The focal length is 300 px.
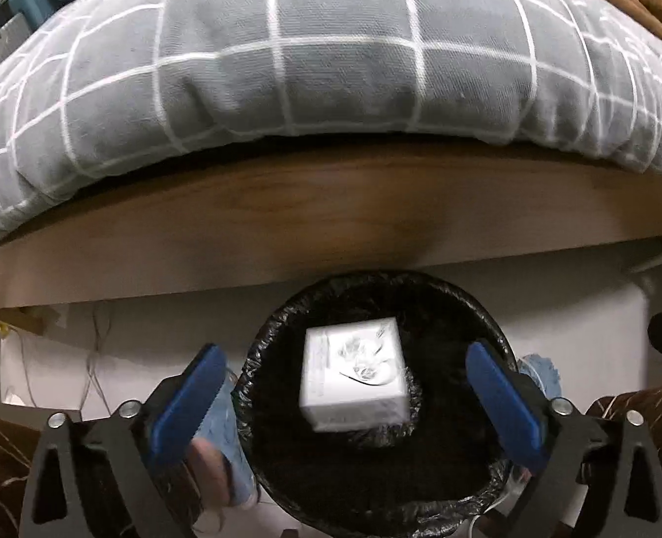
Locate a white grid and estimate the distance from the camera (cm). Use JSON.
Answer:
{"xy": [327, 55], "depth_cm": 8.1}

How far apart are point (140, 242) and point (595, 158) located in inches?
12.40

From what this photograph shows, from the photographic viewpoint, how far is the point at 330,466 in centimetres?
32.6

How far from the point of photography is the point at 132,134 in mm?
90

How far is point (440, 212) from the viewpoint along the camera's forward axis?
0.203 metres

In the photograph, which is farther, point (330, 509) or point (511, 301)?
point (511, 301)

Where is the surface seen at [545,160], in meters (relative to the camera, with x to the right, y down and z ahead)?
(0.134, -0.068, 0.146)

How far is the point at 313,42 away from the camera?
0.079 meters

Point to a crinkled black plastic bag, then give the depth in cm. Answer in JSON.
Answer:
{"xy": [376, 517], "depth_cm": 22.3}

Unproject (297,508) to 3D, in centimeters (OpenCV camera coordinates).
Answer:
(-3.4, 22.1, 21.5)

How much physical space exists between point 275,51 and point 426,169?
10.7 cm

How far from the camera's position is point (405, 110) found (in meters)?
0.099

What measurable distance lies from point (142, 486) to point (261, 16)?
0.134 metres

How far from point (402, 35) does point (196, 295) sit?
1.874ft

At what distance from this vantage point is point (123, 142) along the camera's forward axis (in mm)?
91

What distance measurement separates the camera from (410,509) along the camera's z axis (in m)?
0.221

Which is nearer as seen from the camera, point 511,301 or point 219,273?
point 219,273

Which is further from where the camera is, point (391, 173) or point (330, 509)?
point (330, 509)

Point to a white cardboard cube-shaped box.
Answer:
(353, 374)

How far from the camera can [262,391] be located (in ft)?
0.901
